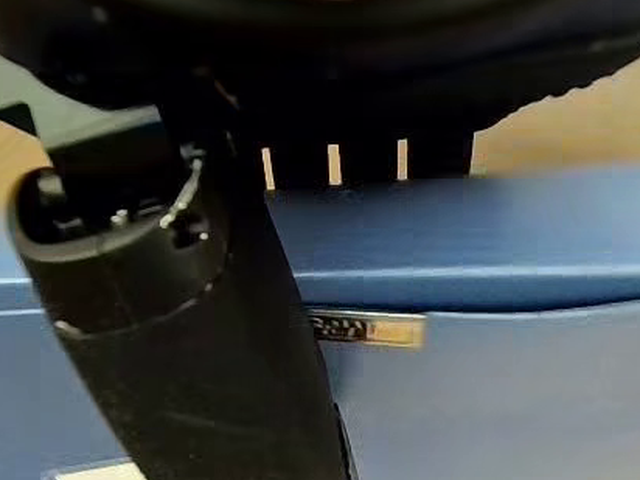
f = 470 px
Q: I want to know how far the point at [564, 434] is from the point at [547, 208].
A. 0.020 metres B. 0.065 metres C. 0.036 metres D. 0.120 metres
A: B
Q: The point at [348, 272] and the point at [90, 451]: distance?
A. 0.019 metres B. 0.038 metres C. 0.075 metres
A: C
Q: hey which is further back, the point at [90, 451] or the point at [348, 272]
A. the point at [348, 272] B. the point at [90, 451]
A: B
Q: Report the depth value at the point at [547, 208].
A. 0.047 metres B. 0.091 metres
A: B
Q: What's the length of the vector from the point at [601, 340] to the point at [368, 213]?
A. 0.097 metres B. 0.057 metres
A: B
